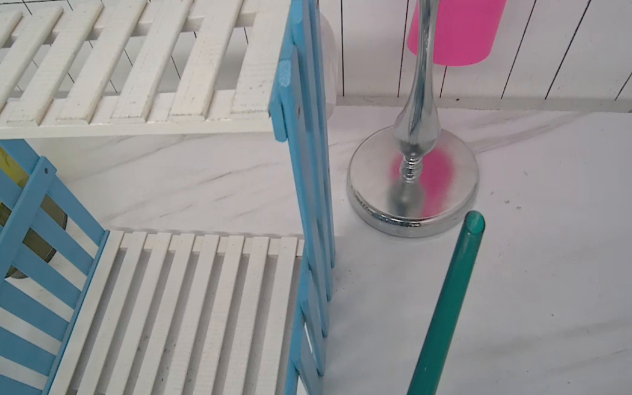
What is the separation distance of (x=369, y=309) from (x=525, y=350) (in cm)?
14.7

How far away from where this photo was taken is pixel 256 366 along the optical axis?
39.6 centimetres

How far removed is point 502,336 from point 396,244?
0.137 meters

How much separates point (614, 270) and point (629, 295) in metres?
0.026

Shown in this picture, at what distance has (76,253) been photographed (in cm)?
44.8

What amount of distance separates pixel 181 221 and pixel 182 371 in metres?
0.192

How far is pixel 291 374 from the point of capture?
0.822ft

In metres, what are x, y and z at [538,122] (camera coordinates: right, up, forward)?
(0.272, 0.081, 0.550)

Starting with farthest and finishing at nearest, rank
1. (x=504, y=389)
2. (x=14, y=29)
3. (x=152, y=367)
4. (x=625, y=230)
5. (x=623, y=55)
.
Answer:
(x=623, y=55) → (x=625, y=230) → (x=152, y=367) → (x=504, y=389) → (x=14, y=29)

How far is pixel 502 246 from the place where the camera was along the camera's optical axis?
0.453 metres

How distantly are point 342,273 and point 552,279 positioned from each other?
0.688 feet

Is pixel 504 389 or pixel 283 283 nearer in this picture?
pixel 504 389

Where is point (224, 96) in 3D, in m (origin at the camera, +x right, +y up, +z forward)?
(-0.047, 0.045, 0.205)

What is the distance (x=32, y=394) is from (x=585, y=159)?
0.655 meters

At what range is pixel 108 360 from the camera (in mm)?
408

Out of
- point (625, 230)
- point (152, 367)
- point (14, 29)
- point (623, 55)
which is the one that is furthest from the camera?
point (623, 55)

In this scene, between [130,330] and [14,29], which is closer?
[14,29]

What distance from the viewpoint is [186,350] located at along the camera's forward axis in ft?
1.321

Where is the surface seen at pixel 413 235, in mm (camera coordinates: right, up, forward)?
(106, -42, 466)

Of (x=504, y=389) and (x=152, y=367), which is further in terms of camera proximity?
(x=152, y=367)

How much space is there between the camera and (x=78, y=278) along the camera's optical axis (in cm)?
48.0

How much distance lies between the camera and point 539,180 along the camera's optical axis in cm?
49.9

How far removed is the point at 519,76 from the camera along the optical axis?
0.583 m
